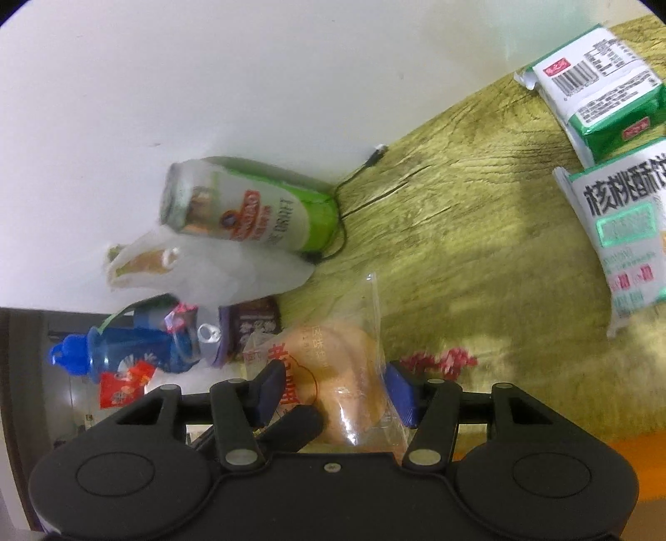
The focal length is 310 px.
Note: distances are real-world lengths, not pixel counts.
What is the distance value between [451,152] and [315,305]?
0.652 feet

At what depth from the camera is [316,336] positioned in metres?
0.14

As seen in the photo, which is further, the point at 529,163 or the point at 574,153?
the point at 529,163

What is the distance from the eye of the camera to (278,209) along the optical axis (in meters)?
0.25

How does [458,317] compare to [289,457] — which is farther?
[458,317]

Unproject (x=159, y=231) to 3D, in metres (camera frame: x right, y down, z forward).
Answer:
(-0.171, -0.058, 0.263)

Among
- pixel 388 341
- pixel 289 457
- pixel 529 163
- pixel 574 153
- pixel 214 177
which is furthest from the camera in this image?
pixel 388 341

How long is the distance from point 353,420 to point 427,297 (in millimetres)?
125

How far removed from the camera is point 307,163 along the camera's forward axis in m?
0.27

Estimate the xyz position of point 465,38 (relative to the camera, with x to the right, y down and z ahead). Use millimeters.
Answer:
(86, -169, 144)

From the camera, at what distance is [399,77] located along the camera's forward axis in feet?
0.60

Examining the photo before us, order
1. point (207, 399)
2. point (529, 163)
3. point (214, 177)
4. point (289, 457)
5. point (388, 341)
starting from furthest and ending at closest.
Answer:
point (388, 341) → point (214, 177) → point (529, 163) → point (207, 399) → point (289, 457)

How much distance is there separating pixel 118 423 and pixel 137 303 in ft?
1.66

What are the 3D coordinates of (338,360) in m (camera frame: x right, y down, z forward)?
(0.001, 0.030, 0.133)

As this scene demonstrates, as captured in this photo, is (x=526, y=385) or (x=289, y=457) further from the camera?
(x=526, y=385)

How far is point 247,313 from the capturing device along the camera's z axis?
0.35 m

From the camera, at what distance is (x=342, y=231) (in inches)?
11.76

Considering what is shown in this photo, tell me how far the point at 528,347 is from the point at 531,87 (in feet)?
0.55

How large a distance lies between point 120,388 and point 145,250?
1.216ft

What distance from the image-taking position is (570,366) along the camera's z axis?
5.60 inches

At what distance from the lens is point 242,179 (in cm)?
23.1

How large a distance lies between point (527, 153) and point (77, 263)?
0.56 metres

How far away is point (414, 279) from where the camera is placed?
0.23 meters
